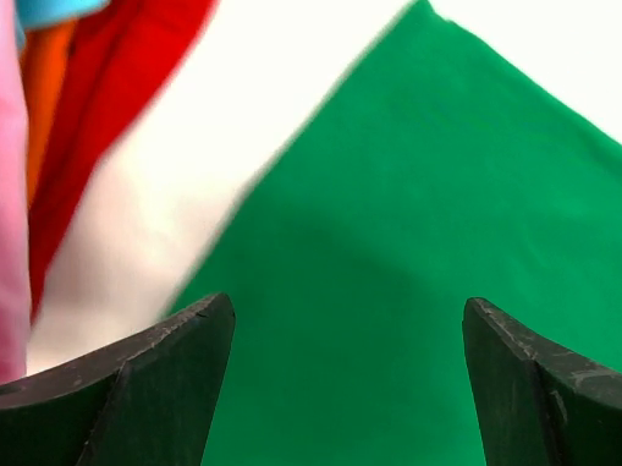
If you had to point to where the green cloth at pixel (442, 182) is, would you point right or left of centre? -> right
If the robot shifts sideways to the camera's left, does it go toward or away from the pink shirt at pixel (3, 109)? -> toward
